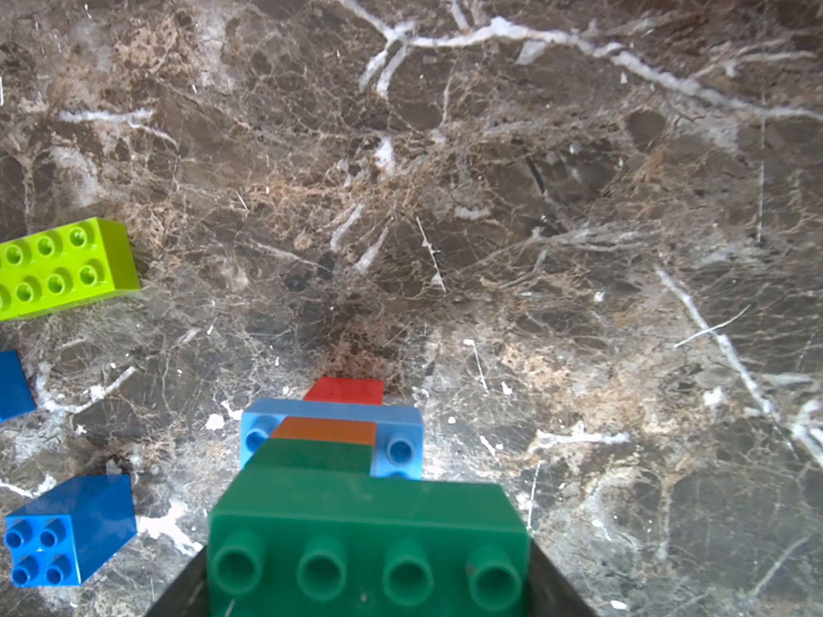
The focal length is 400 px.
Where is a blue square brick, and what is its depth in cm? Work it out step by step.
Position in the image: (68, 532)
Edges: (63, 482), (76, 585)
Size in the image = √((76 - 63)² + (585 - 482)²) = 104 px
Actual size ≈ 4.7 cm
Depth = focal length · actual size / size in the image = 400 · 4.7 / 104 = 18.1 cm
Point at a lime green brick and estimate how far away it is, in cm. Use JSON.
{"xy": [68, 267], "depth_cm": 18.3}
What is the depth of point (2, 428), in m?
0.215
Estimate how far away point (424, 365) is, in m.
0.192
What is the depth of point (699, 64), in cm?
17.0
